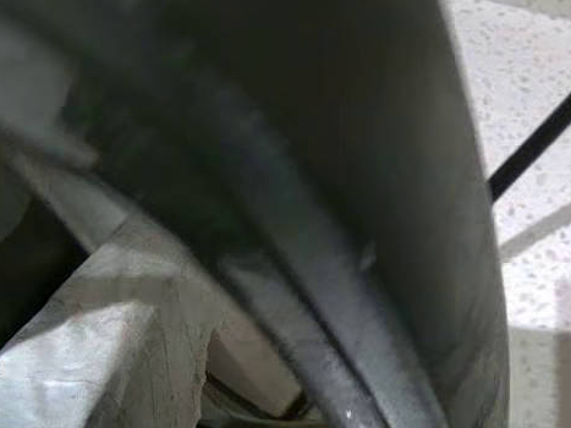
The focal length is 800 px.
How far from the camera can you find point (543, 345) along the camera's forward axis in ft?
0.934

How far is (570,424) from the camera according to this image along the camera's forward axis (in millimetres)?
267

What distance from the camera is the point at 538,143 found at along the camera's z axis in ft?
1.041

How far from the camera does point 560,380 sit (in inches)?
10.88
